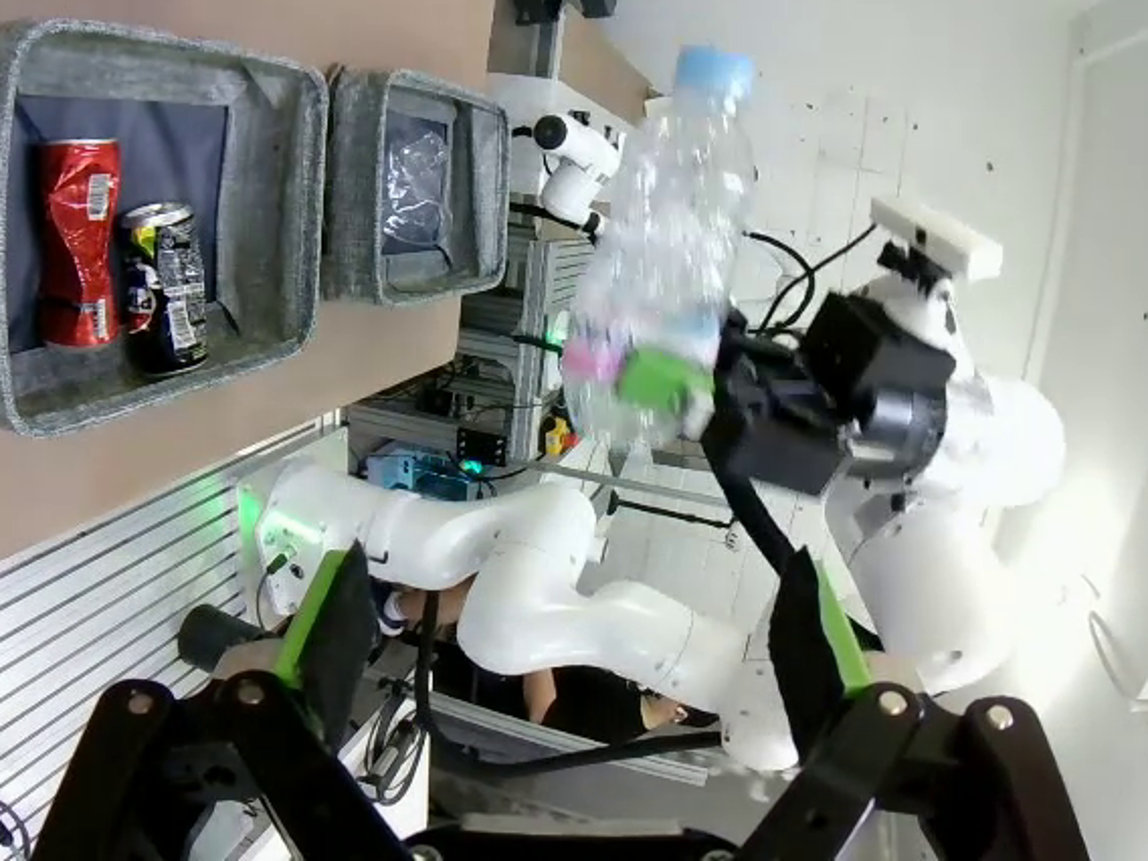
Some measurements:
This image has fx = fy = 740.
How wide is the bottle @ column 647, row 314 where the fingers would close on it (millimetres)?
53 millimetres

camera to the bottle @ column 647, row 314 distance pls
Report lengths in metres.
0.285 metres

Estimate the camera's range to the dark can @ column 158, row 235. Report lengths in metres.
0.425 metres

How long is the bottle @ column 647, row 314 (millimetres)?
166 millimetres

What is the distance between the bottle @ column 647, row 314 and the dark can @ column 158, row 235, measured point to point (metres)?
0.328 metres

